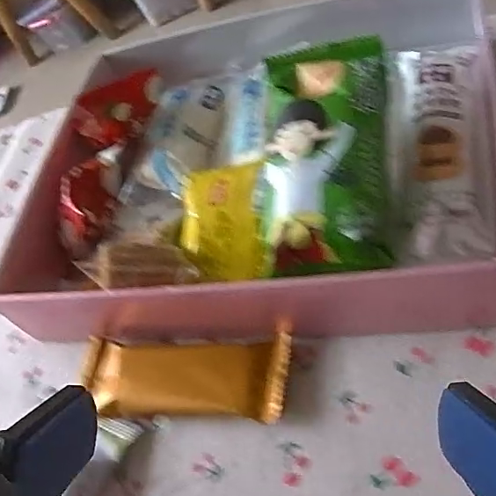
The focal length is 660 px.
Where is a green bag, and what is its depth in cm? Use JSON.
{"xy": [328, 164], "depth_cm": 25.3}
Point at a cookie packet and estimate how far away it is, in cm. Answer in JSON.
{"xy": [441, 127], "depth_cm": 29.0}
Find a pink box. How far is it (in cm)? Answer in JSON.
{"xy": [465, 295], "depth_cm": 23.7}
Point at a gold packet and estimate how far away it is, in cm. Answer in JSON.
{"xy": [127, 377], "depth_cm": 29.0}
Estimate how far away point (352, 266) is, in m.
0.25
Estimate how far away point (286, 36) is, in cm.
38.2
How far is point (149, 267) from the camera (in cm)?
28.1
